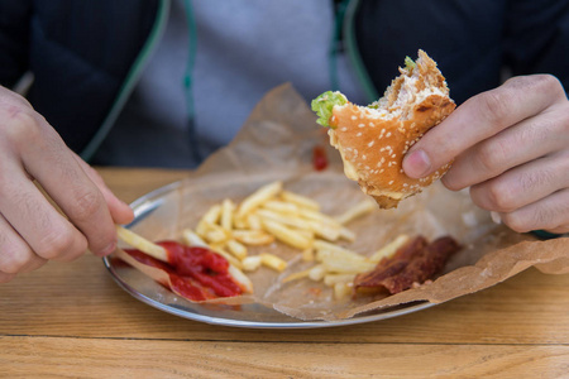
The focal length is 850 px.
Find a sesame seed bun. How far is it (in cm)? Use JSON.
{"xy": [391, 132], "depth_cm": 55.7}
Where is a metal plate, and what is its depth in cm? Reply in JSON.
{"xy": [216, 311], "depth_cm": 58.7}
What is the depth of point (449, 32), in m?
0.793
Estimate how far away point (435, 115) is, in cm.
56.1
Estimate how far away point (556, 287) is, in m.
0.623
